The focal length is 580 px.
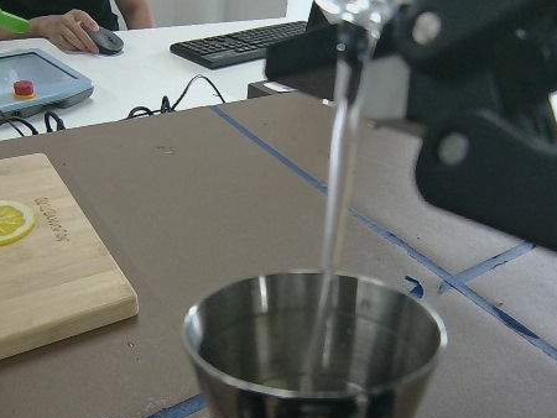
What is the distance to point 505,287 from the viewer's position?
478mm

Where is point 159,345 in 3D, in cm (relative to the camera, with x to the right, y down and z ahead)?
(-7.9, 9.1, 38.1)

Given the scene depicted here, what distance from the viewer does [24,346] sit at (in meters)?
0.36

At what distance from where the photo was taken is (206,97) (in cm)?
103.6

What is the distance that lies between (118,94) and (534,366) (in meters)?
0.82

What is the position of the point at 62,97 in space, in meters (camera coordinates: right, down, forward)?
(-0.346, -0.179, 0.908)

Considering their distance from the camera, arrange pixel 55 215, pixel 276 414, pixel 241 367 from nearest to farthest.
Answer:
pixel 276 414, pixel 241 367, pixel 55 215

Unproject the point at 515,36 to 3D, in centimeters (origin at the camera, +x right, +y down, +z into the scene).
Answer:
(3.9, -2.8, 9.5)

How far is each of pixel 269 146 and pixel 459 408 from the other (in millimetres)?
372

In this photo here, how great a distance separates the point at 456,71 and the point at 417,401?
0.10 m

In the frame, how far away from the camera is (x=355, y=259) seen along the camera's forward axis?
48.9cm

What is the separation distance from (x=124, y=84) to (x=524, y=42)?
1.02 meters

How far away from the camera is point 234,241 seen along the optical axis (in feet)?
1.61

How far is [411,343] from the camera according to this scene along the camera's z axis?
17.8 cm

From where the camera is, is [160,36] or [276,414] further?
[160,36]

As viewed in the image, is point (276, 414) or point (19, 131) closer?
point (276, 414)

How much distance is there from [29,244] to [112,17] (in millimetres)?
1279

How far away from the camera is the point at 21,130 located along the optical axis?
84.5 cm

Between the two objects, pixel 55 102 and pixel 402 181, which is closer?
pixel 402 181

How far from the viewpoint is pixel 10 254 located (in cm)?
41.5

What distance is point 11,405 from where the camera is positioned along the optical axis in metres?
0.33

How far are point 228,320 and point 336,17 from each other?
106 millimetres

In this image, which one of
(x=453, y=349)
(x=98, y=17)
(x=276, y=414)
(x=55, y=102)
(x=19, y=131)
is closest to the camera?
(x=276, y=414)
